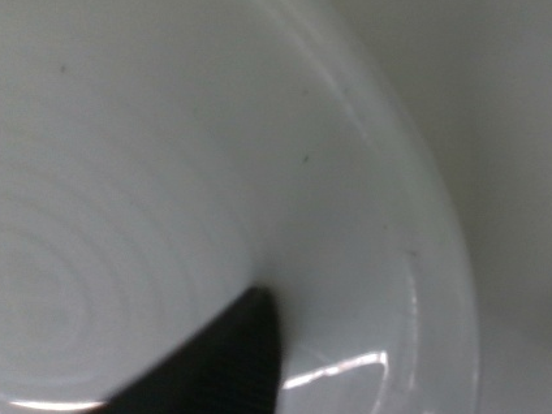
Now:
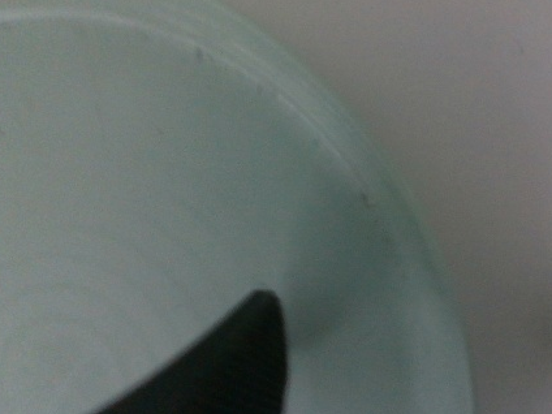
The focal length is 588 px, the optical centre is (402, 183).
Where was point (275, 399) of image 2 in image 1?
on the gripper
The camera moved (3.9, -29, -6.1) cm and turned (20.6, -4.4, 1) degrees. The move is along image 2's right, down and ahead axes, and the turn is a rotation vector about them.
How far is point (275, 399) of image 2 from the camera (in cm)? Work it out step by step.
Same point in image 1: it moves with the camera, so can't triangulate
Estimated depth ≈ 11.1 cm
